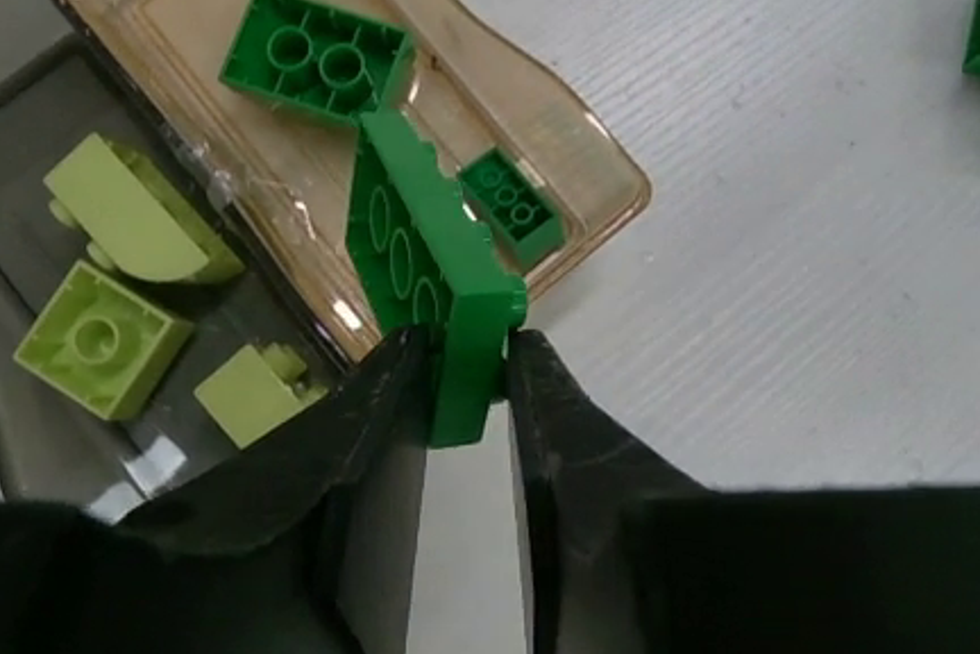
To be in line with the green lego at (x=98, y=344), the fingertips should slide 0.104 m to the left.
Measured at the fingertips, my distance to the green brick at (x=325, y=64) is 0.131 m.
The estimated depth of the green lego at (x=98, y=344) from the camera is 0.243 m.
